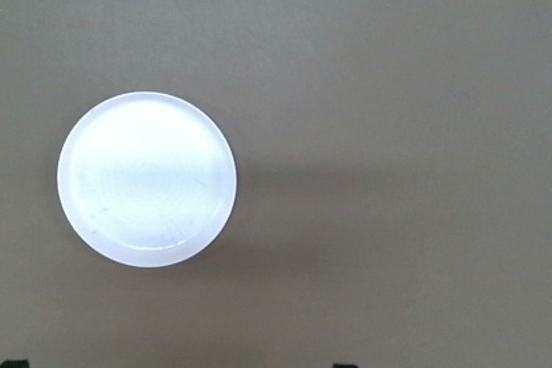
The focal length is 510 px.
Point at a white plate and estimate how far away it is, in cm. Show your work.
Position in the image: (147, 179)
Opposite edges: (57, 180), (236, 180)
Size in the image = 236 − 57 = 179 px
Physical size ≈ 18.5 cm
Distance from the camera = focal length × physical size ÷ size in the image = 510 × 18.5 ÷ 179 = 52.7 cm
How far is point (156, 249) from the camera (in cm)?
55.2
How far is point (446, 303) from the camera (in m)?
0.574
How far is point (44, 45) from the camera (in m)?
0.516
